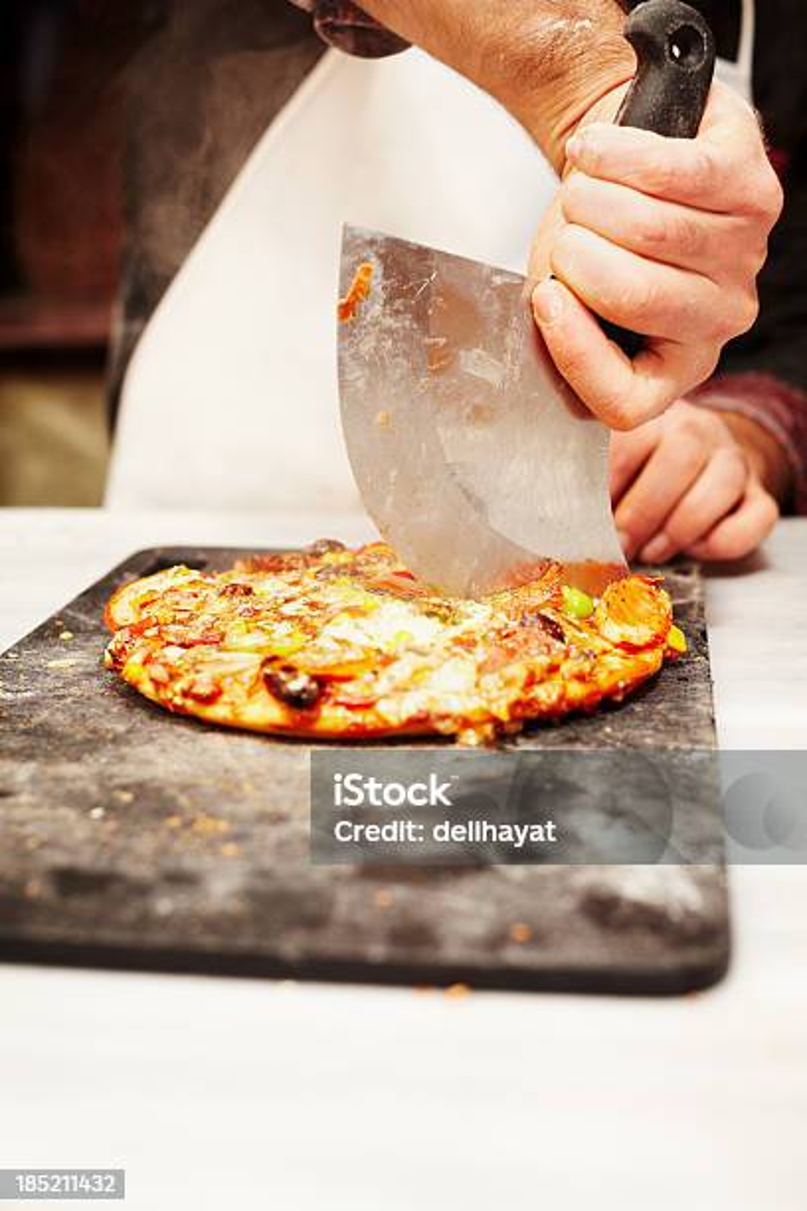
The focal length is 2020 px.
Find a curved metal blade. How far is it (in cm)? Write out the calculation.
Position in the image: (465, 422)
Edge pixels: (355, 228), (592, 588)
Span in pixels = sqrt((592 - 355)**2 + (588 - 228)**2) = 431 px
Actual span ~ 13.4 cm
Depth = focal length * actual span / span in pixels = 2020 * 13.4 / 431 = 62.8 cm
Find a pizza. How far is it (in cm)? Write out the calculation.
Position in the image: (378, 648)
Edge pixels: (109, 644), (679, 652)
Span in pixels = sqrt((679 - 109)**2 + (652 - 644)**2) = 570 px
Actual span ~ 16.9 cm
Depth = focal length * actual span / span in pixels = 2020 * 16.9 / 570 = 59.9 cm
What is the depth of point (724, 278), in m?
0.639
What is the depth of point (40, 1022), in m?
0.479
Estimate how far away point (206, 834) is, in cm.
52.2
